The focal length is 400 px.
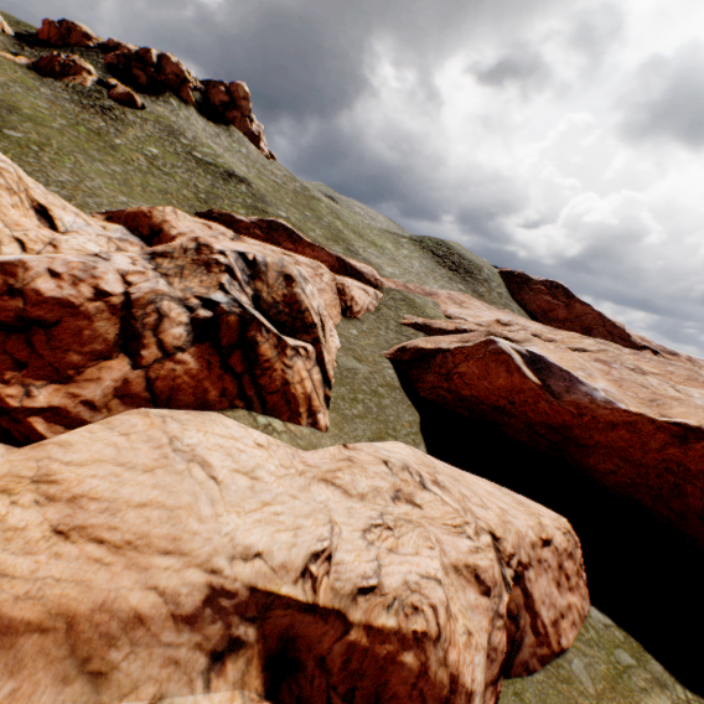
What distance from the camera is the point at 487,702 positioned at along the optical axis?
10157 mm

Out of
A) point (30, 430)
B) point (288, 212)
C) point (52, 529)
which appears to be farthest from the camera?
point (288, 212)

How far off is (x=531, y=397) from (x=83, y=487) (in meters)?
21.2

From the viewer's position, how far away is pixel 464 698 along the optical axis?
28.7 feet

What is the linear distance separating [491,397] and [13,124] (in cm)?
4073

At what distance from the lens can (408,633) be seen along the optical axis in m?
8.55

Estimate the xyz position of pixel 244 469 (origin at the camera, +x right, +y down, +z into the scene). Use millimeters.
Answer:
(-3190, 3496, 11953)

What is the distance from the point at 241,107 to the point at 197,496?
229ft

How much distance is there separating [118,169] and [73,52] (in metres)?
34.0

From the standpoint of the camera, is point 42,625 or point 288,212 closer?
point 42,625

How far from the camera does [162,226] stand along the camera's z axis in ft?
79.8

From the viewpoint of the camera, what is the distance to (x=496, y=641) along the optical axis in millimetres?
10926

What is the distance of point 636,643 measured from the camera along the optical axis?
15491mm

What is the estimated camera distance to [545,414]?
892 inches

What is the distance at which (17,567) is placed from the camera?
8.00 meters

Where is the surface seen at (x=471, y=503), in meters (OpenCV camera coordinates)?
(4.36, 5.52, 14.37)

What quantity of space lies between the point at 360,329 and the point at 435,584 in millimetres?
22586

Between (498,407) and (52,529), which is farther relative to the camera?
(498,407)

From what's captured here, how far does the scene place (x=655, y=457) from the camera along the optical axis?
21.4 metres

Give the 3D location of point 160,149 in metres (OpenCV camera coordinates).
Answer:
(-20.87, -22.14, 43.59)

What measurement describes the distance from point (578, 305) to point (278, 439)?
62.0 meters

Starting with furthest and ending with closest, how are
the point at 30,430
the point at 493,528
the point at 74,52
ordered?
the point at 74,52 > the point at 493,528 > the point at 30,430

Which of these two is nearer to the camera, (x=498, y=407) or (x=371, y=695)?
(x=371, y=695)
